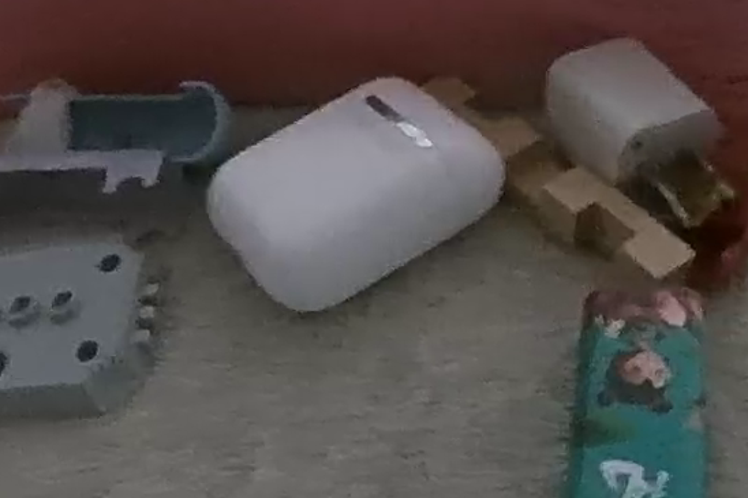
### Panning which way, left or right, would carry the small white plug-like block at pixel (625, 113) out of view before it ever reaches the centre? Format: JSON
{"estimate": "left"}

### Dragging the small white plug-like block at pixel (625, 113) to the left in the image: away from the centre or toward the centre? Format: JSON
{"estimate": "toward the centre"}

